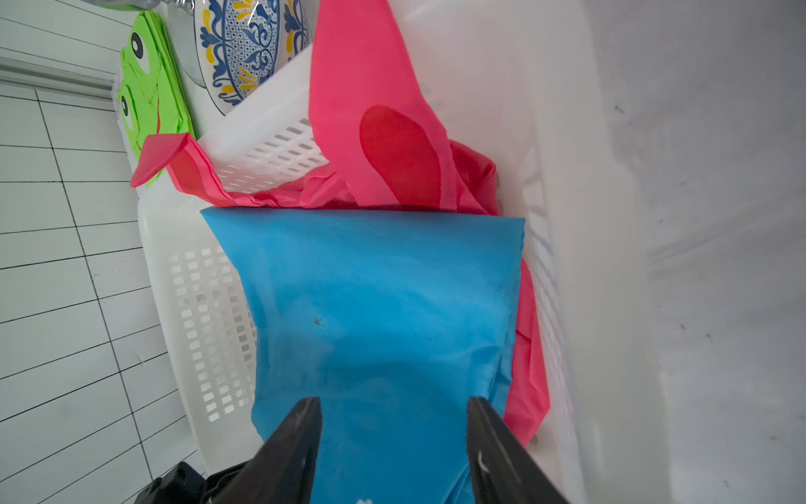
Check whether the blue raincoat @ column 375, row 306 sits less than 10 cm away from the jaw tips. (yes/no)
yes
